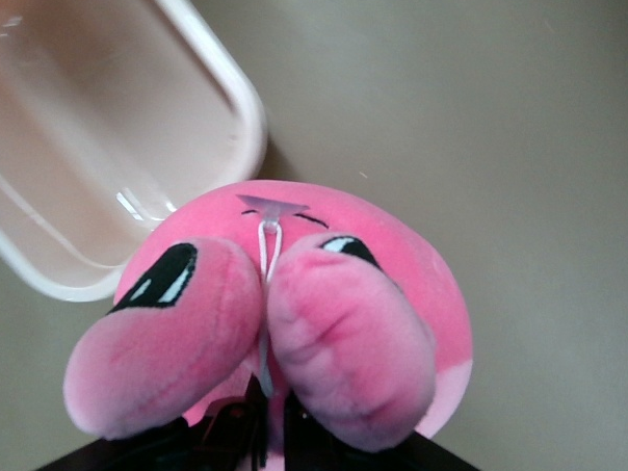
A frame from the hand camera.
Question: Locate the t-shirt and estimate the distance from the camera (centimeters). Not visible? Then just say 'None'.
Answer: None

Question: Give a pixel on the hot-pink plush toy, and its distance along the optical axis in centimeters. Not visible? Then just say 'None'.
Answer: (289,299), 10.8 cm

